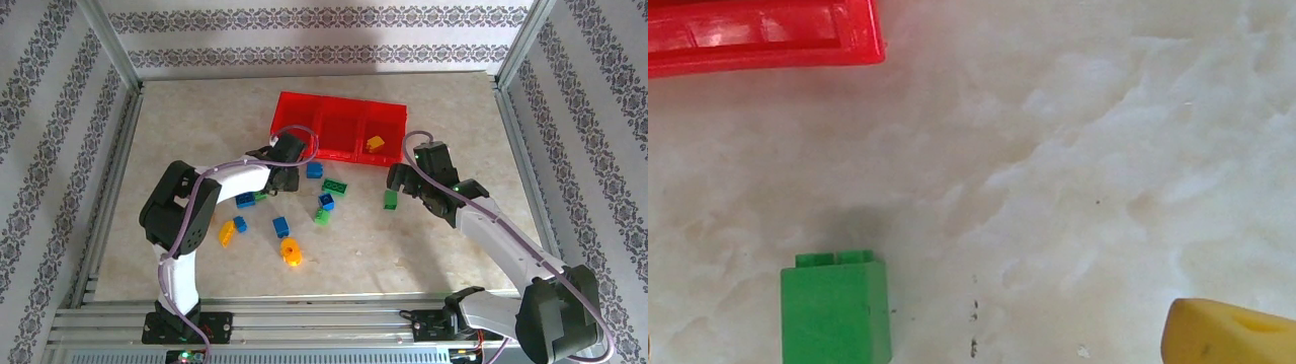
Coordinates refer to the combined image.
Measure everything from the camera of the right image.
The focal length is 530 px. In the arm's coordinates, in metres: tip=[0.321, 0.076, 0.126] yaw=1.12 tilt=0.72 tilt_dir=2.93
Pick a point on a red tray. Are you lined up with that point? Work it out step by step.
Red tray: pixel (728, 28)
Spot straight below the gripper: (964, 290)
Error right in the picture ≈ -0.083 m
Error up in the picture ≈ 0.098 m
Picture right, in the arm's axes = (cos(yaw), sin(yaw)) = (cos(1.12), sin(1.12)) = (0.436, 0.900)
Picture up, in the arm's axes = (-sin(yaw), cos(yaw)) = (-0.900, 0.436)
Move = error right × picture right + error up × picture up = -0.083 × (0.436, 0.900) + 0.098 × (-0.900, 0.436) = (-0.124, -0.032) m
New position = tip + move = (0.321, 0.076) + (-0.124, -0.032) = (0.197, 0.044) m
Distance to move = √((-0.124)² + (-0.032)²) = 0.128 m
Lined up (within 0.02 m)? 0.128 ≥ 0.02, so no
